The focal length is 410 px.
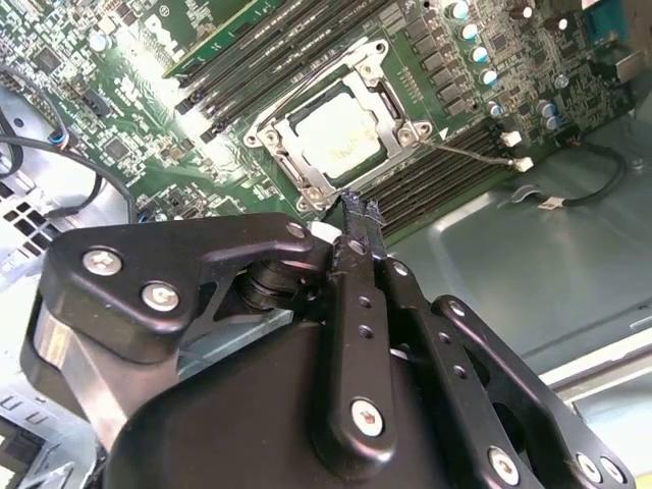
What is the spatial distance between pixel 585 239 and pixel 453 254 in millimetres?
74

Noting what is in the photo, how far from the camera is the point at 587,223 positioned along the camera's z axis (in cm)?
21.2

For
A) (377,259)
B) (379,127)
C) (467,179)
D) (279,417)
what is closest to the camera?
(279,417)

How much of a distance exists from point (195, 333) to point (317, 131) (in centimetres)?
18.0

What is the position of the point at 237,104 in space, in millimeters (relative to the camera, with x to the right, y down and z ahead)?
(-51, -82, 240)

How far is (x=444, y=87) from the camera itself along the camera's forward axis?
0.779 ft

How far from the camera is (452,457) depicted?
6.7 centimetres

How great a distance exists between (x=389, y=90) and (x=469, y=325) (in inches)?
6.68

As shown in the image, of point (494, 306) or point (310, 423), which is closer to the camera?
point (310, 423)

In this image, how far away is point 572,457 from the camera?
78 millimetres

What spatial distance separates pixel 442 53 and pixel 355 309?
7.78 inches

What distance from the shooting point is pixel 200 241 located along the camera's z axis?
0.290ft

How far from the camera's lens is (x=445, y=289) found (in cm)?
23.6

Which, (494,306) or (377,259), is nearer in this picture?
(377,259)

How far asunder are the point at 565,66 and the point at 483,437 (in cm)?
24.6

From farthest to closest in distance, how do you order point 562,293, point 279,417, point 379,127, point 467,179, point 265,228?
point 467,179, point 379,127, point 562,293, point 265,228, point 279,417

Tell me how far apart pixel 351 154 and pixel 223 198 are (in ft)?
0.301

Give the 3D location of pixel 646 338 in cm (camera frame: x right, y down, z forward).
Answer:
(11.8, 3.5, 14.6)

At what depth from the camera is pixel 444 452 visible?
70 millimetres

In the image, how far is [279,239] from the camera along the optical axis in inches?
4.25

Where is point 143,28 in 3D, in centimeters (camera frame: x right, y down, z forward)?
(-10.0, -11.9, 22.1)

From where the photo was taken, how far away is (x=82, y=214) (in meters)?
0.292

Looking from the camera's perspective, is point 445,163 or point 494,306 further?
point 445,163
